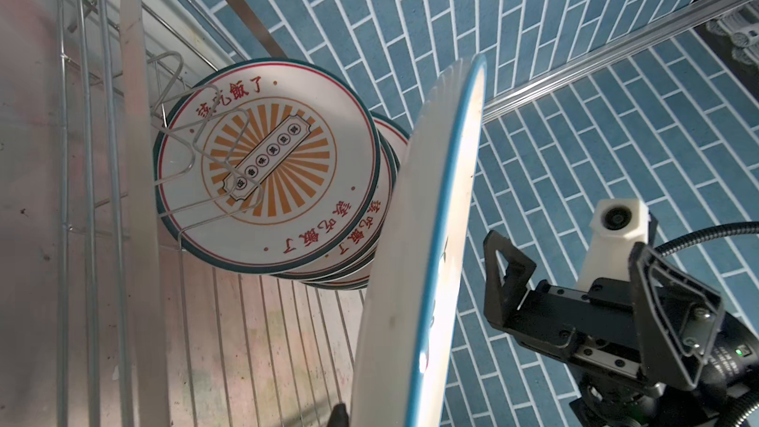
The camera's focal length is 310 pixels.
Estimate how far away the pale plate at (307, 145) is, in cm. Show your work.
Real size ≈ 17.7 cm
Edges: (261, 59), (275, 271)
Size in pixels = √((275 - 261)² + (271 - 59)²) = 212 px
Distance from the camera = focal length × real size / size in pixels = 310 × 17.7 / 212 = 25.9 cm
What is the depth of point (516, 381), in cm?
64.1
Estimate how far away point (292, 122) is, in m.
0.276
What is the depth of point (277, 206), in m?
0.254
